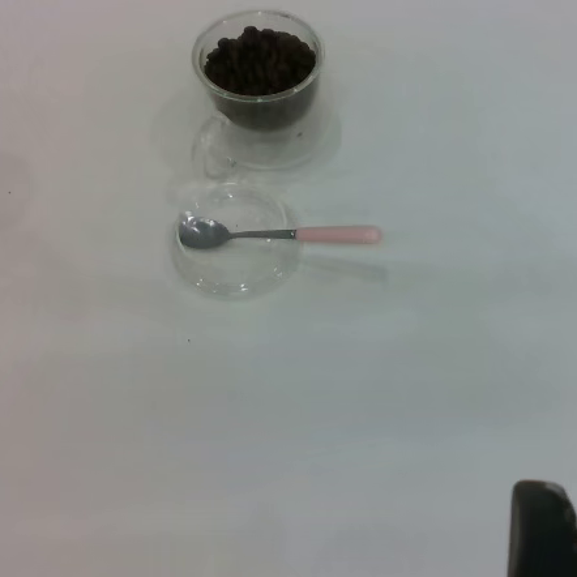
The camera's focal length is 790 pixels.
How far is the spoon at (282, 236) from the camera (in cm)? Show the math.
Actual size ≈ 13.3 cm
Endpoints: (177, 231), (373, 242)
Size in pixels = √((373 - 177)² + (242 - 231)²) = 196 px
Depth = focal length · actual size / size in pixels = 790 · 13.3 / 196 = 53.6 cm
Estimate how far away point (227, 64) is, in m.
0.545
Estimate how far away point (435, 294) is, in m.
0.530
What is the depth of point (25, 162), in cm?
56.1
